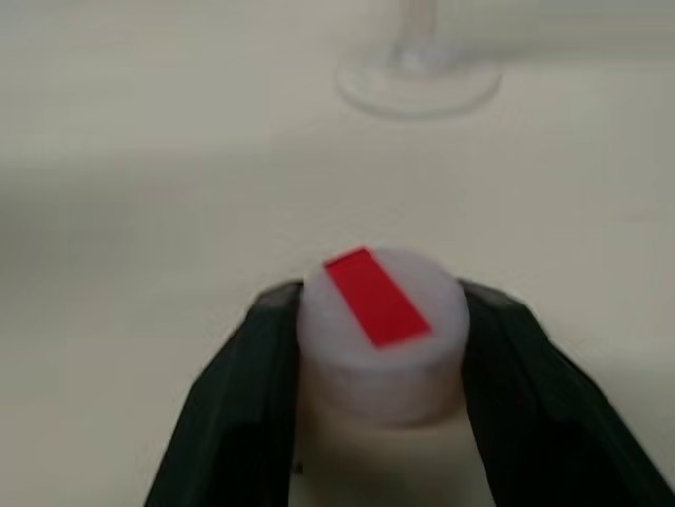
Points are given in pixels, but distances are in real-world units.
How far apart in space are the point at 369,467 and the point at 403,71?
0.159 m

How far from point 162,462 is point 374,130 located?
13.2cm

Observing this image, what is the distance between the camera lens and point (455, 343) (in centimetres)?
7.5

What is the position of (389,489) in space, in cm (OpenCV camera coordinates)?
(1.0, 4.2, 7.4)

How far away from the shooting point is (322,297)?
0.285 feet

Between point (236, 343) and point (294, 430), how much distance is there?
20 mm

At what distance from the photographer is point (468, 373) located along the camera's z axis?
0.077 metres

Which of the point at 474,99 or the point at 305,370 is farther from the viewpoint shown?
the point at 474,99

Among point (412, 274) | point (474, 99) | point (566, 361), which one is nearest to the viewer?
point (566, 361)

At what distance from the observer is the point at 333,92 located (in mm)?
175

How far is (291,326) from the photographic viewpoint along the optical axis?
7.9 centimetres

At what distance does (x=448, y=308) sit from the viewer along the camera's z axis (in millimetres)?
80

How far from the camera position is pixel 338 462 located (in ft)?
0.252

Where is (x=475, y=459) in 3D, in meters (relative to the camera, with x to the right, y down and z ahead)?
(0.027, 0.039, 0.077)

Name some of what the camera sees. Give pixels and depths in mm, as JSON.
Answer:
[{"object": "white cap", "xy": [382, 337], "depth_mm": 77}]

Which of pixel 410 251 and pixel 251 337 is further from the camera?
pixel 410 251

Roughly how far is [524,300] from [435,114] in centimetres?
9.2

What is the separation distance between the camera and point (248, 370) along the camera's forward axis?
0.064 metres
